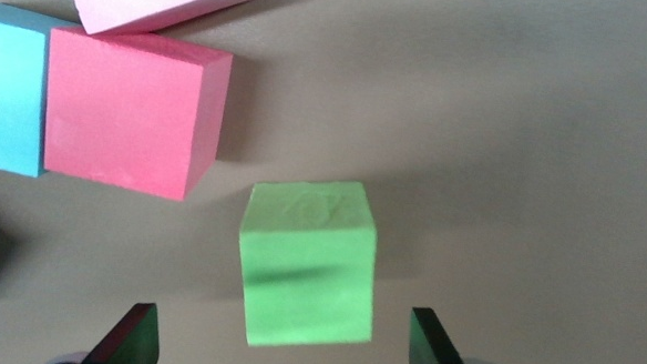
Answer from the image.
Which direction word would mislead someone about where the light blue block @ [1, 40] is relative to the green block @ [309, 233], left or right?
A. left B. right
B
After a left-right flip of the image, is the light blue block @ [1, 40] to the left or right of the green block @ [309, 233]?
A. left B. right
B
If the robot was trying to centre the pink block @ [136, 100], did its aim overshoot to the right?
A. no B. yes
B
